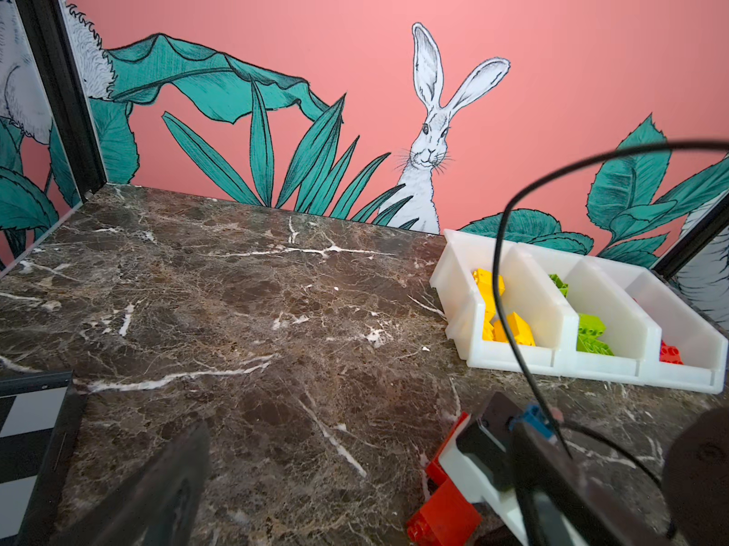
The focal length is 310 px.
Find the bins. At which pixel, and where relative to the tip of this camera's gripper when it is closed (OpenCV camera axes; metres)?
(598,366), offset (0.283, 0.057, 0.283)

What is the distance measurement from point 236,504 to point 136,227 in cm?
35.1

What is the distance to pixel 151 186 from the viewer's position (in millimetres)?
503

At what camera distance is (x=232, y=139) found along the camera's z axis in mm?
477

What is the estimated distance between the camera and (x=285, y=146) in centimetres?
49.5

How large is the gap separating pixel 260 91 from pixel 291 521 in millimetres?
486

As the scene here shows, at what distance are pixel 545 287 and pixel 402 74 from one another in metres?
0.35

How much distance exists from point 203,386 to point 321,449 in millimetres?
119

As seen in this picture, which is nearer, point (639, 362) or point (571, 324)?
point (571, 324)

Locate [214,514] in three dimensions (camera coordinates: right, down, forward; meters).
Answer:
(-0.106, 0.159, 0.217)

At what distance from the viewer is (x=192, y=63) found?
414 millimetres

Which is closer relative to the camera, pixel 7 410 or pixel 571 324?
pixel 7 410

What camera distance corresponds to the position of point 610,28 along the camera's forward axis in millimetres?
461

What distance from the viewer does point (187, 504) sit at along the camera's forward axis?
85 mm

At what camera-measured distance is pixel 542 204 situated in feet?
2.07

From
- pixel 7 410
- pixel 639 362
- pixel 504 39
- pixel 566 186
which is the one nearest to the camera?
pixel 7 410

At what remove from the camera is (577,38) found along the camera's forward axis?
463mm

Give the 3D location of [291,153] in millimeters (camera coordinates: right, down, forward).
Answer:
(-122, -187, 503)
